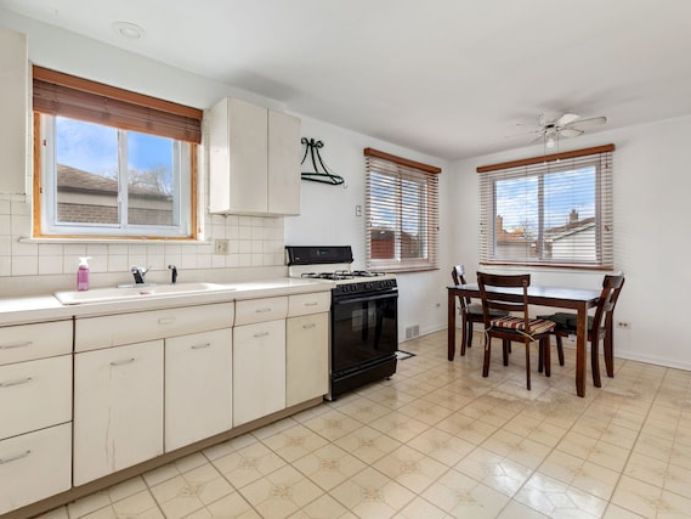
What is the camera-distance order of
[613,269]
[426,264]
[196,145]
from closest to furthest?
1. [196,145]
2. [613,269]
3. [426,264]

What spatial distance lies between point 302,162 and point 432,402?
2320mm

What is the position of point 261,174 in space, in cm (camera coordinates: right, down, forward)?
(-62, -63, 261)

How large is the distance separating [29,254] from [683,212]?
525cm

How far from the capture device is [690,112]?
3433 millimetres

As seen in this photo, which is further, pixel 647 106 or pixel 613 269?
pixel 613 269

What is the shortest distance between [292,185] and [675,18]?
8.05ft

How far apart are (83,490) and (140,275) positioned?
44.4 inches

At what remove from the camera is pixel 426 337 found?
4604 millimetres

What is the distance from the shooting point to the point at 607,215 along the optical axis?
395 cm

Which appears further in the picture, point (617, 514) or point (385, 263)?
point (385, 263)

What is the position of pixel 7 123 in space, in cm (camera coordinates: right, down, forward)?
(-158, -64, 161)

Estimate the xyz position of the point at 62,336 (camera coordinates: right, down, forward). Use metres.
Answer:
(-1.24, 0.33, 1.51)

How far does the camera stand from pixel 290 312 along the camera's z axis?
2.40 m

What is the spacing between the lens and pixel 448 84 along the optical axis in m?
2.75

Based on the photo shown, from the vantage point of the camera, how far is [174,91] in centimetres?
243

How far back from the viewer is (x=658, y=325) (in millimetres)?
3692

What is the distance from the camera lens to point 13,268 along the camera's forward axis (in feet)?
6.02

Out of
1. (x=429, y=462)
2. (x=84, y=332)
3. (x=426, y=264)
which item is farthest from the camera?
(x=426, y=264)

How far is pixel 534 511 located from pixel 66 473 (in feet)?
6.81

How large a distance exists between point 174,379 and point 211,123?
178 centimetres

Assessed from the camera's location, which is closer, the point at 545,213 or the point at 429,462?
the point at 429,462

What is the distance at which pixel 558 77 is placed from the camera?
2.65 m
